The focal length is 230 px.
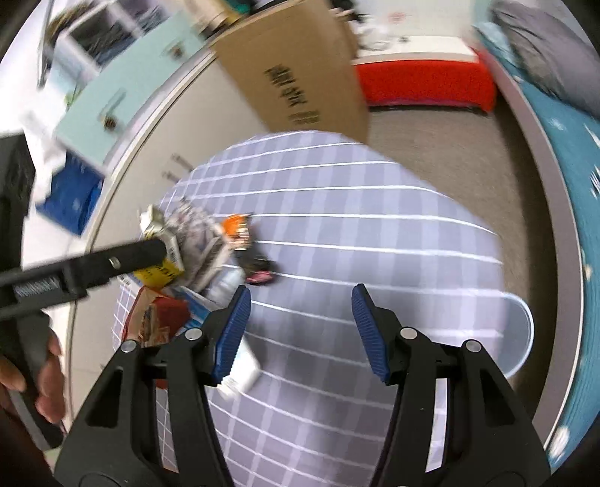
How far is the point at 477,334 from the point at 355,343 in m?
0.104

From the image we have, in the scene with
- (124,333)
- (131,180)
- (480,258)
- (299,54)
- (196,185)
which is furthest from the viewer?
(299,54)

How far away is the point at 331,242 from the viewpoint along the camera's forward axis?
0.716 ft

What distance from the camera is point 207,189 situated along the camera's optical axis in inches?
13.66

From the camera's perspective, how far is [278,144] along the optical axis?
0.316 m

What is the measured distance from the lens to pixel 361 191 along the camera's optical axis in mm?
228

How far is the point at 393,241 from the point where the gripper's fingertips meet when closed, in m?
0.106

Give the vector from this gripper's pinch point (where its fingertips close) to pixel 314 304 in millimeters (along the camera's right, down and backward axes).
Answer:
(11, 29, -70)

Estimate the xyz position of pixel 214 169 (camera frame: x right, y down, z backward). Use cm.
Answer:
(-14.6, -10.5, -36.3)

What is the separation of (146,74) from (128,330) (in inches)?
34.66

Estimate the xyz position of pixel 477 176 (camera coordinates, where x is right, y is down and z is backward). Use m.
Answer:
(0.826, -0.257, -0.825)

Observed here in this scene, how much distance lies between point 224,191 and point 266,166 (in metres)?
0.075

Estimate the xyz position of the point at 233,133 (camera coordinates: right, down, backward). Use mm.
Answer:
(-298, -429, -924)

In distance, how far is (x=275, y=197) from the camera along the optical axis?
0.274 m

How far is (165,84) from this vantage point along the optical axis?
66.2 centimetres

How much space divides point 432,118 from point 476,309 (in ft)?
4.269

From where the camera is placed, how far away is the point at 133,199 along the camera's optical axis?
1.871ft

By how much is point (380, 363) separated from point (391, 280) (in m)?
0.120

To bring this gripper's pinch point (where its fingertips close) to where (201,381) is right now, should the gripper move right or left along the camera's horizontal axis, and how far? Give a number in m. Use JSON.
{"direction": "left", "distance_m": 0.033}

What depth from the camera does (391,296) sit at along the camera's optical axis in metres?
0.174

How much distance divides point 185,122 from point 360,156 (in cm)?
73.3

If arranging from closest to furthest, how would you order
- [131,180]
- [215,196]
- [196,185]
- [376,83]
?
[215,196] → [196,185] → [131,180] → [376,83]

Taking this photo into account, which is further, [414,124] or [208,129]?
[414,124]

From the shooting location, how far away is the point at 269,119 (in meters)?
1.046

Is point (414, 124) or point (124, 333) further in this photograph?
point (414, 124)

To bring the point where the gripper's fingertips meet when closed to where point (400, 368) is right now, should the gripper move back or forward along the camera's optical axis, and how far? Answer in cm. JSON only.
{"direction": "back", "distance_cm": 6.8}

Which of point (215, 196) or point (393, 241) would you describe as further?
point (215, 196)
